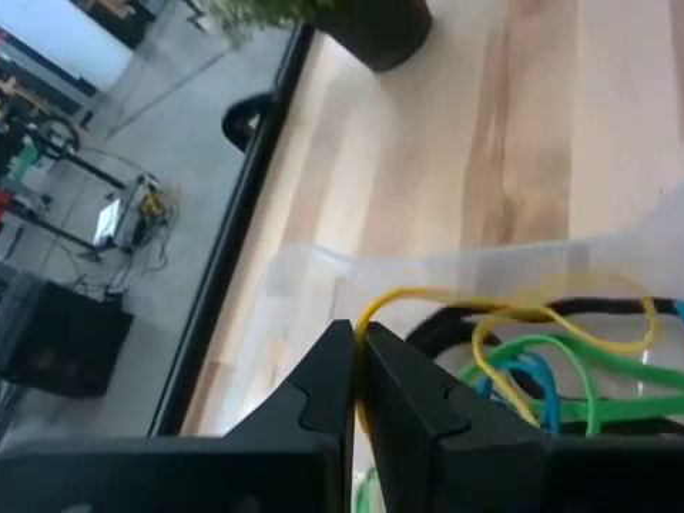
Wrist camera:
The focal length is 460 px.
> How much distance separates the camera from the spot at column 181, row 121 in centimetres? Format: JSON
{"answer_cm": 337.6}
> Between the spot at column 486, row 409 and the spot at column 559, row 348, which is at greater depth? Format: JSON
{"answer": "spot at column 559, row 348"}
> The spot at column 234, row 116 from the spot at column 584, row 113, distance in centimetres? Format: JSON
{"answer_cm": 33.4}
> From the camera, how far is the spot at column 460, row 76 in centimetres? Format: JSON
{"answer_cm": 32.5}
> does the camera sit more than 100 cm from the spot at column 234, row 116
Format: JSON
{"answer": false}
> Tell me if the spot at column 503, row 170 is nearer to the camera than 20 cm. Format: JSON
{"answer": false}
